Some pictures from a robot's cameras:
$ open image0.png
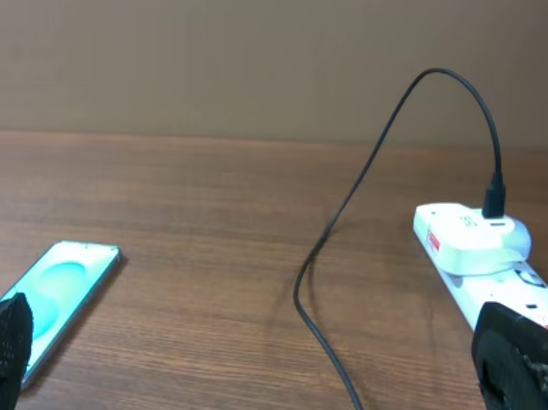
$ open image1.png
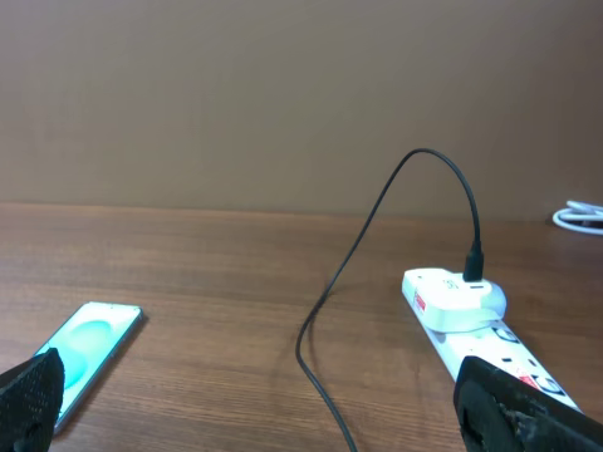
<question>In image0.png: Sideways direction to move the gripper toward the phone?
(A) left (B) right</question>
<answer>(A)</answer>
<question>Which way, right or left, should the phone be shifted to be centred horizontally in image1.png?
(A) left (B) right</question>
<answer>(B)</answer>
